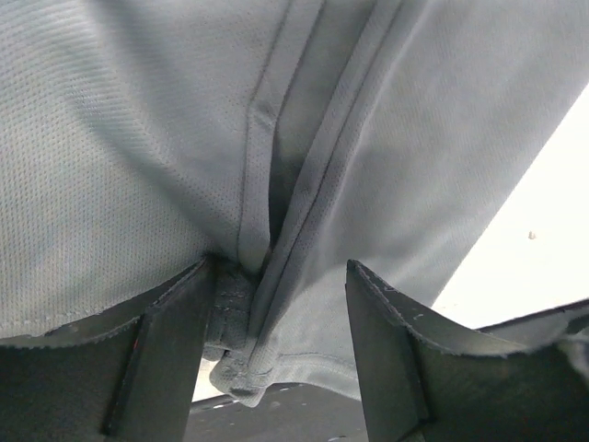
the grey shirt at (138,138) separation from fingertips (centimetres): 7
